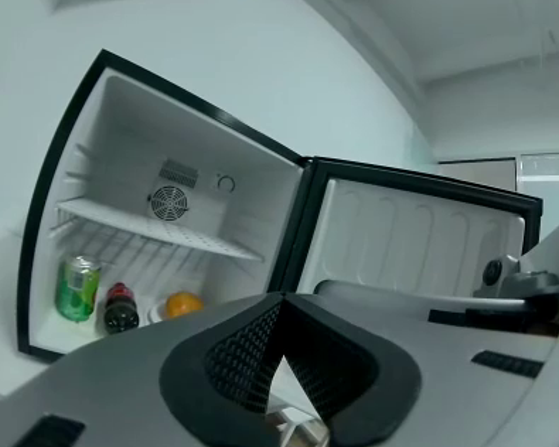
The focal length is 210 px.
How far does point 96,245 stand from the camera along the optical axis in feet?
1.343

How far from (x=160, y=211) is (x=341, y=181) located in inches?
16.17

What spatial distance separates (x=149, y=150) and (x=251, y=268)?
358 millimetres

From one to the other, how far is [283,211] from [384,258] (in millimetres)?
211

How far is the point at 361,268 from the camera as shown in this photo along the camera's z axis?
344 mm

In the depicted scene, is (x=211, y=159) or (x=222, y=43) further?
(x=222, y=43)

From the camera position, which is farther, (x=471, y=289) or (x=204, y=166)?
(x=204, y=166)

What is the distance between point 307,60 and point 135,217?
43.62 inches

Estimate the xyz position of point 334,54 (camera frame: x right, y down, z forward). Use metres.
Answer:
(0.349, -1.047, 1.055)

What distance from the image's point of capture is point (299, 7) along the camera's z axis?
0.866 m

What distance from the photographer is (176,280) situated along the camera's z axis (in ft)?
1.754

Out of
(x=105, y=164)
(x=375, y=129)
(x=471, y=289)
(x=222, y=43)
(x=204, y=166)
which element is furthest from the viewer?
(x=375, y=129)

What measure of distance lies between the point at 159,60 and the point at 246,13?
516 mm

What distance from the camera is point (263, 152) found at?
1.224 ft

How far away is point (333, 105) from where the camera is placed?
106.2 centimetres

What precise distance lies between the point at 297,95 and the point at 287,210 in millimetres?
760

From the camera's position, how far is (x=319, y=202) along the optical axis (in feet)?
1.239

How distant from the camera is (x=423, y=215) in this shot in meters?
0.292

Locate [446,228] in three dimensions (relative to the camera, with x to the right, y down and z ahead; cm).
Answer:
(24.8, 1.5, 27.3)

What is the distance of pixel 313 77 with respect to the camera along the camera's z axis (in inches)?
37.81

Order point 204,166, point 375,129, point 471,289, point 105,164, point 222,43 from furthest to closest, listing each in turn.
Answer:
point 375,129
point 222,43
point 204,166
point 105,164
point 471,289

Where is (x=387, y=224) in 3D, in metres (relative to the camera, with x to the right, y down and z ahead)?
(0.173, 0.005, 0.325)

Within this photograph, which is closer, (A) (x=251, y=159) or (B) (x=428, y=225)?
(B) (x=428, y=225)
